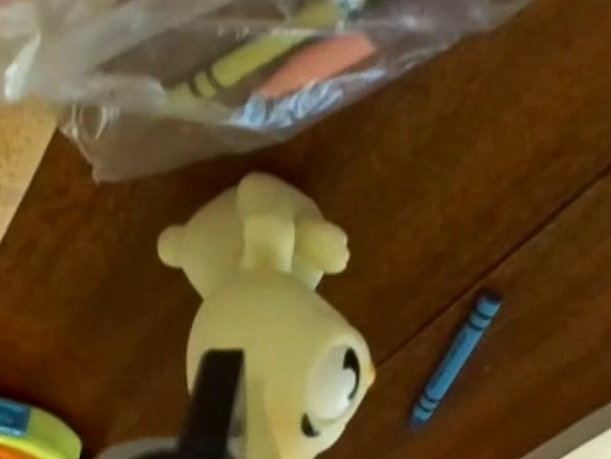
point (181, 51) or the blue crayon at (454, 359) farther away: the blue crayon at (454, 359)
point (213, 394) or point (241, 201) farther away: point (241, 201)
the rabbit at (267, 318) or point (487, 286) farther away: point (487, 286)
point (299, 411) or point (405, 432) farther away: point (405, 432)
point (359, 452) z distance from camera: 39.3 cm
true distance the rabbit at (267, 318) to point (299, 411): 2.6 cm
